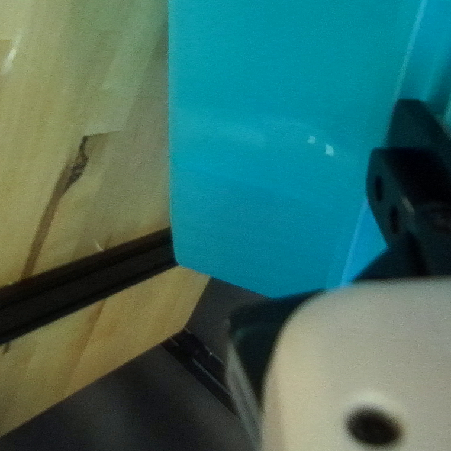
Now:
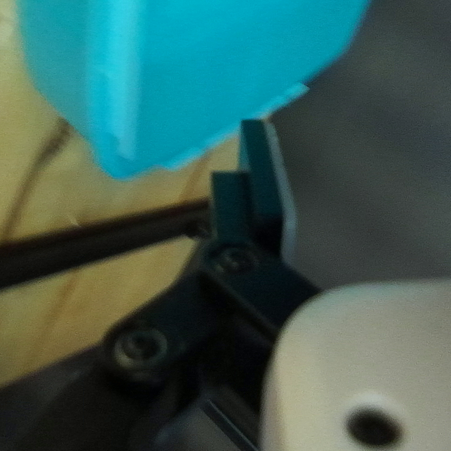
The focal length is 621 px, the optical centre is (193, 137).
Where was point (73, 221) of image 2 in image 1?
[99, 246]
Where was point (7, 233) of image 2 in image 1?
[30, 269]
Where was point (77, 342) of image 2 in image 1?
[111, 366]
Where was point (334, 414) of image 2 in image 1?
on the gripper
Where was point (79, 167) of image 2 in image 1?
[100, 190]
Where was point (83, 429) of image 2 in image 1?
on the gripper
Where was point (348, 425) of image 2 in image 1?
on the gripper
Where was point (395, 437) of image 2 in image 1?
on the gripper
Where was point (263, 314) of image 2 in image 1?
on the gripper
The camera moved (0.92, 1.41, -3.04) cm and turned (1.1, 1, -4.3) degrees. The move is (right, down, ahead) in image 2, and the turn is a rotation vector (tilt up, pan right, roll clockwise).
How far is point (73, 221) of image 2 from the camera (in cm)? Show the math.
Match in image 1: (99, 246)
Lens distortion: small
Without the rotation = (99, 246) rotated by (-1.1, -1, 4.3) degrees = (79, 251)
Disparity in y = 251 − 221 = 30 px
Pixels from centre = 251 − 137 = 114 px
Depth = (focal length × move down − pixels from centre × move ahead) / disparity = (621 × 1.41 − 114 × (-3.04)) / 30 = (875.61 − (-346.56)) / 30 = 1222.17 / 30 = 40.7 cm
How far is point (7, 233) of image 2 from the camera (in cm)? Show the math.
Match in image 1: (30, 269)
Lens distortion: small
Without the rotation = (30, 269) rotated by (-1.1, -1, 4.3) degrees = (8, 269)
Disparity in y = 269 − 233 = 36 px
Pixels from centre = 269 − 137 = 132 px
Depth = (focal length × move down − pixels from centre × move ahead) / disparity = (621 × 1.41 − 132 × (-3.04)) / 36 = (875.61 − (-401.28)) / 36 = 1276.89 / 36 = 35.5 cm
